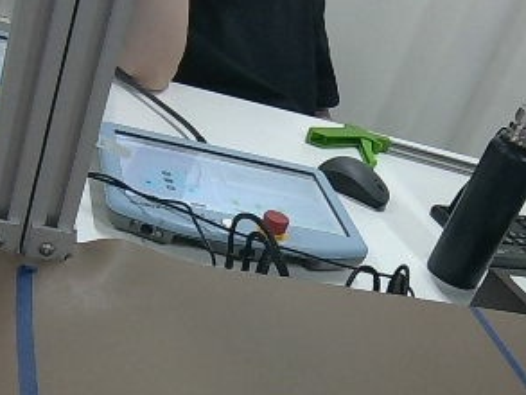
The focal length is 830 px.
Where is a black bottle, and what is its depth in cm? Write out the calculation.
Position in the image: (507, 171)
Opposite edges: (467, 182), (517, 210)
Size in pixels = √((517 − 467)² + (210 − 182)²) = 57 px
Actual size ≈ 6.8 cm
Depth = focal length × actual size / size in pixels = 830 × 6.8 / 57 = 99.0 cm
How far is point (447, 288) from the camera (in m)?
1.03
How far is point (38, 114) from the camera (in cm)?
50.8
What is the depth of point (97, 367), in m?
0.50
